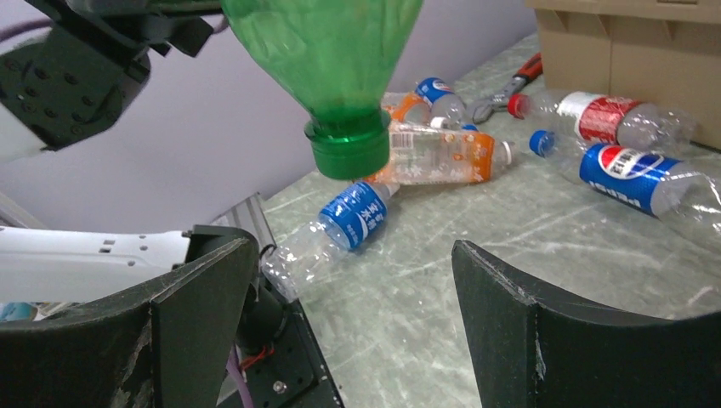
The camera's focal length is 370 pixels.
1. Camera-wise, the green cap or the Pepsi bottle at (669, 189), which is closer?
The green cap
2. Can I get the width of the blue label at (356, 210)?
Roughly 6.6 centimeters
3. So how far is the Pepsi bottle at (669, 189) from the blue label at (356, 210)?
Roughly 31.5 centimeters
